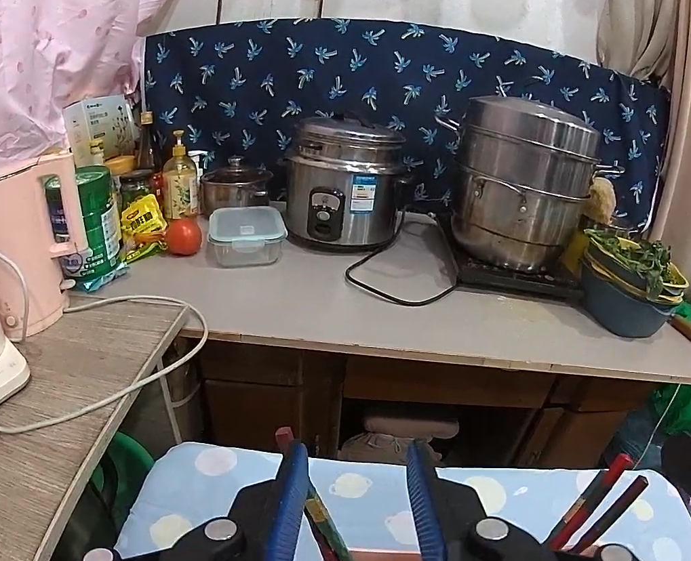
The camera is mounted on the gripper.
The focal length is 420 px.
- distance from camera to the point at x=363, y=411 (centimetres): 108
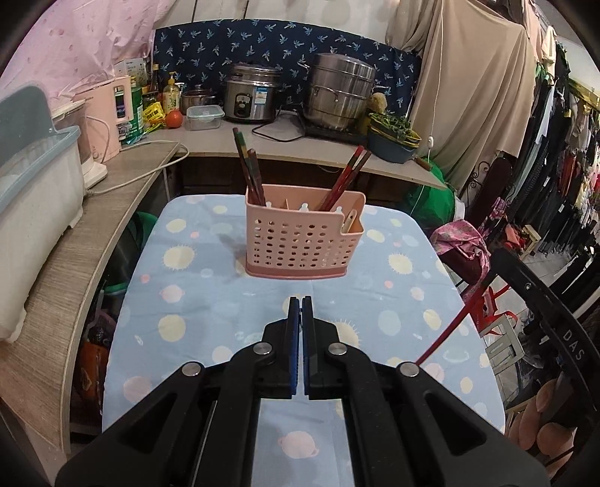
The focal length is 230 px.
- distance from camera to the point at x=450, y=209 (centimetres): 105
